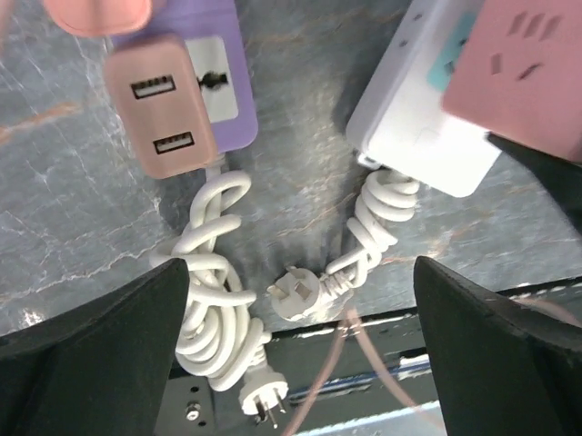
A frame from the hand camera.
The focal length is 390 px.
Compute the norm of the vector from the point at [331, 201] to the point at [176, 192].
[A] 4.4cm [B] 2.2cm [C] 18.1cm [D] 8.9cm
D

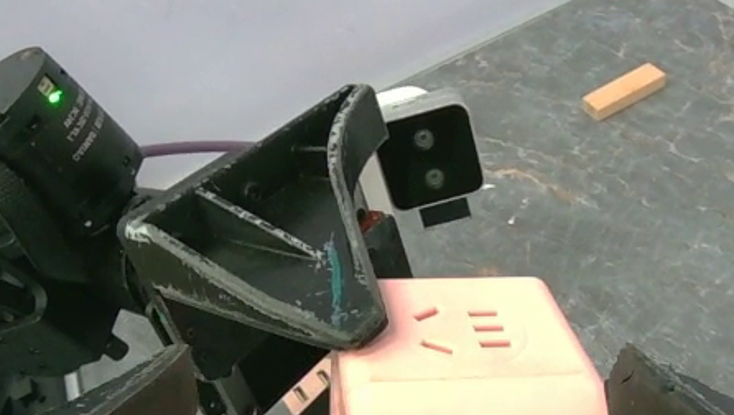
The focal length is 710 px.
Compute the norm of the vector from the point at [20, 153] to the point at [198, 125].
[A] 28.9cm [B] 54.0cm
B

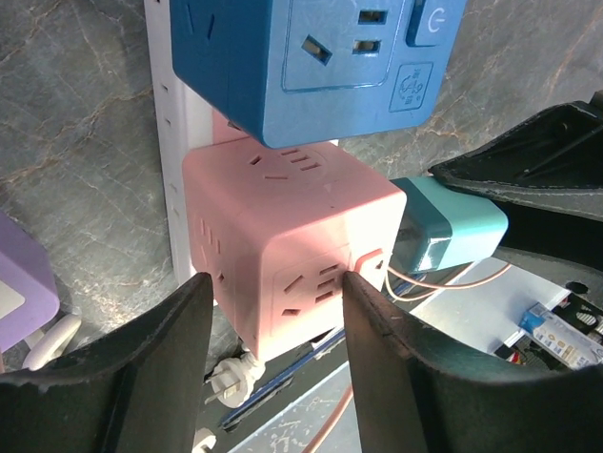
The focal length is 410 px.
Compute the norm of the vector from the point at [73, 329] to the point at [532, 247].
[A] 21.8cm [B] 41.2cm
A

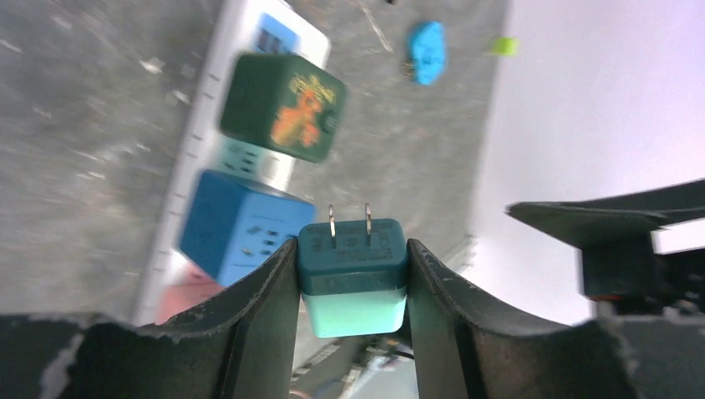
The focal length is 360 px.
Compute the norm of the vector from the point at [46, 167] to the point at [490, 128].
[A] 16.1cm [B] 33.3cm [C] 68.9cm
C

